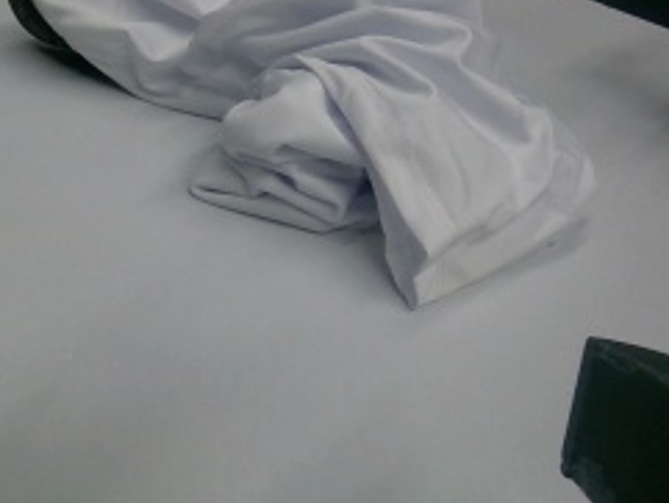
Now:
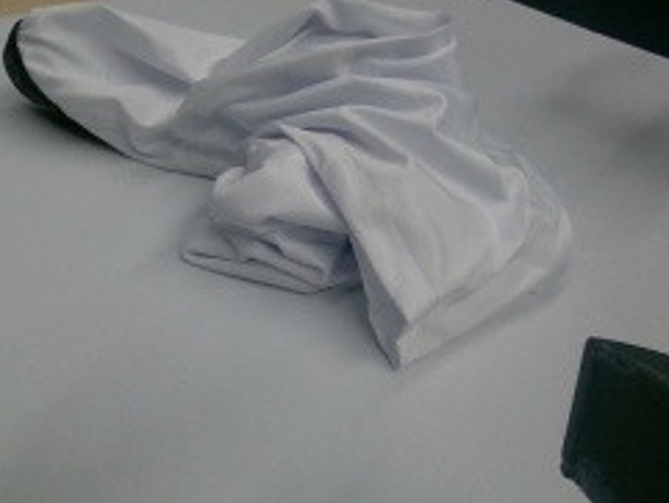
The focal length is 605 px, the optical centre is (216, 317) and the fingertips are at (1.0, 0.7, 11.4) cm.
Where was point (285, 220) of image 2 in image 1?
[301, 149]
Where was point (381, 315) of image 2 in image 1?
[398, 252]
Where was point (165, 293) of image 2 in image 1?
[172, 226]
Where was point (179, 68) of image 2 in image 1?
[189, 1]
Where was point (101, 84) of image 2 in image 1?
[109, 17]
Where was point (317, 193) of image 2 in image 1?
[336, 123]
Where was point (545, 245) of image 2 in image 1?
[568, 190]
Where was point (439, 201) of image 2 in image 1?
[463, 135]
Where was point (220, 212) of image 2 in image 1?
[232, 141]
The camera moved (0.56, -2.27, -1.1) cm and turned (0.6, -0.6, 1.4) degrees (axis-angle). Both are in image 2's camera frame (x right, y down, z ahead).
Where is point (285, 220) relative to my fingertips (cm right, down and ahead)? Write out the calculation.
Match in image 1: (301, 149)
Lens distortion: small
With the camera's turn undone = (301, 149) rotated by (-0.6, 0.6, -1.4) degrees = (303, 153)
Parallax in y = 153 − 220 = -67 px
Pixels from centre = 153 − 317 = -164 px
Depth = (focal length × move down − pixels from centre × move ahead) / parallax = (605 × (-2.27) − (-164) × (-1.1)) / (-67) = (-1373.35 − 180.4) / (-67) = -1553.75 / (-67) = 23.2 cm
Right of the camera = (x − centre x) × depth / focal length = (285 − 216) × 23.2 / 605 = 2.6 cm
Down from the camera = (y − centre y) × depth / focal length = (220 − 317) × 23.2 / 605 = -3.7 cm
From the fingertips = (right, down, depth) − fingertips = (2.6, -3.7, 23.2) − (1.0, 0.7, 11.4) = (1.6, -4.4, 11.8) cm
Between the fingers? no
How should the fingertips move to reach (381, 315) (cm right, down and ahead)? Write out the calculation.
Match in image 1: (398, 252)
Lens distortion: small
With the camera's turn undone = (398, 252) rotated by (-0.6, 0.6, -1.4) degrees = (403, 254)
Parallax in y = 254 − 315 = -61 px
Pixels from centre = 254 − 317 = -63 px
Depth = (focal length × move down − pixels from centre × move ahead) / parallax = (605 × (-2.27) − (-63) × (-1.1)) / (-61) = (-1373.35 − 69.3) / (-61) = -1442.65 / (-61) = 23.7 cm
Right of the camera = (x − centre x) × depth / focal length = (381 − 216) × 23.7 / 605 = 6.5 cm
Down from the camera = (y − centre y) × depth / focal length = (315 − 317) × 23.7 / 605 = -0.1 cm
From the fingertips = (right, down, depth) − fingertips = (6.5, -0.1, 23.7) − (1.0, 0.7, 11.4) = (5.5, -0.8, 12.3) cm
Between the fingers? no
